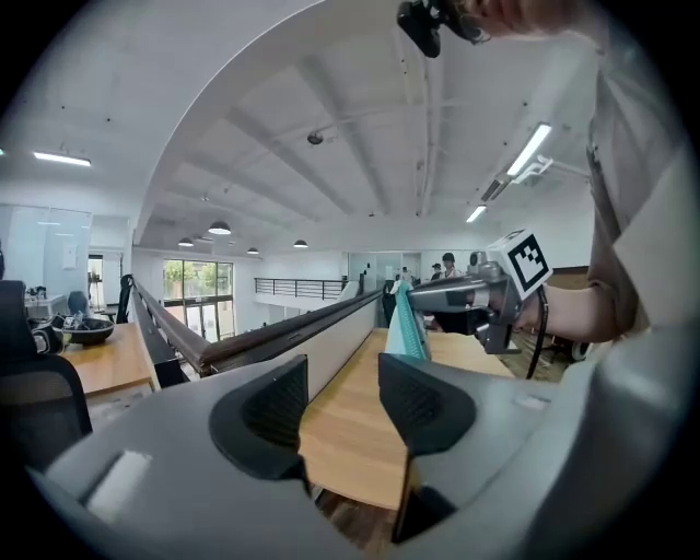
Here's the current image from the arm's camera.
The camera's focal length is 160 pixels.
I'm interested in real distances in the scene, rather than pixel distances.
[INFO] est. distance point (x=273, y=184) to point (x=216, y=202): 2.06 m
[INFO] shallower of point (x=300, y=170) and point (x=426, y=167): point (x=426, y=167)
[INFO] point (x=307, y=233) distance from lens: 6.86 m
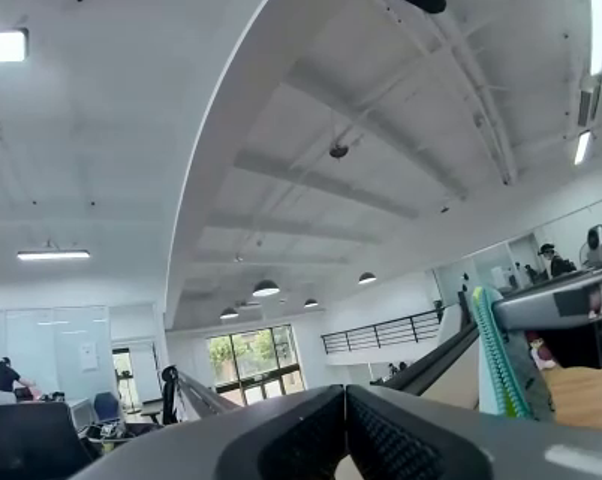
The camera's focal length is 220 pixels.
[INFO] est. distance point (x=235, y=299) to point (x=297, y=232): 3.47 m
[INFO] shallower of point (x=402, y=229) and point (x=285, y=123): point (x=285, y=123)
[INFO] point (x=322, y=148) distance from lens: 3.38 m
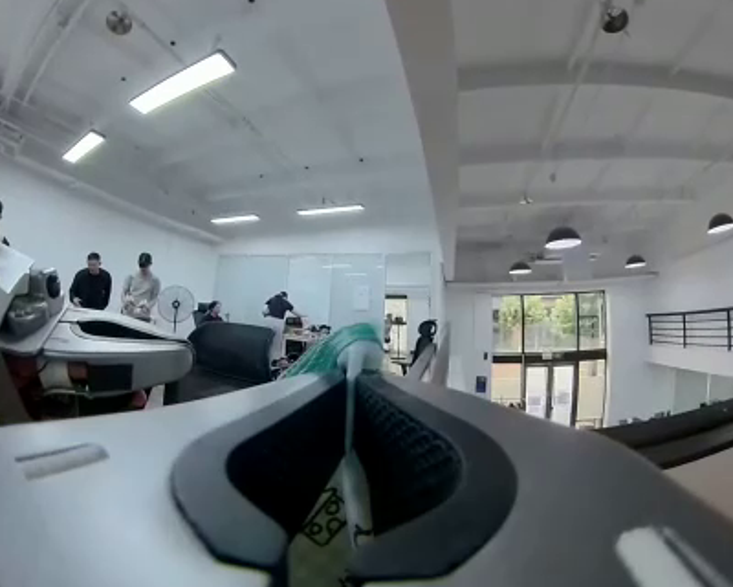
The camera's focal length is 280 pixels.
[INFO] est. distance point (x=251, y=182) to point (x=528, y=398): 8.62 m
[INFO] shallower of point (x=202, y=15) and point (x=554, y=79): point (x=202, y=15)
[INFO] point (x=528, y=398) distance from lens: 6.88 m
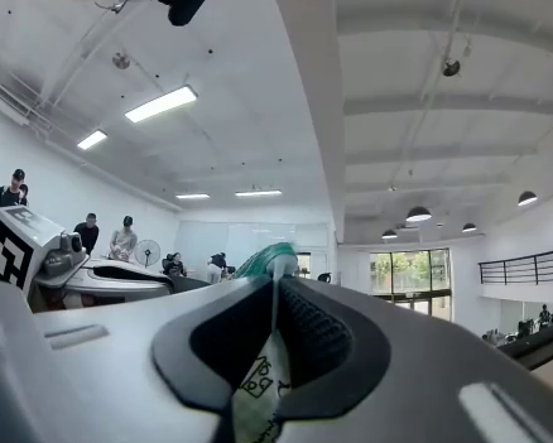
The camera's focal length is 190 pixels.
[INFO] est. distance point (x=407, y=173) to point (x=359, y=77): 3.33 m
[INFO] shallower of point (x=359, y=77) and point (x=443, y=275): point (x=359, y=77)
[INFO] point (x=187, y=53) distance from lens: 1.85 m
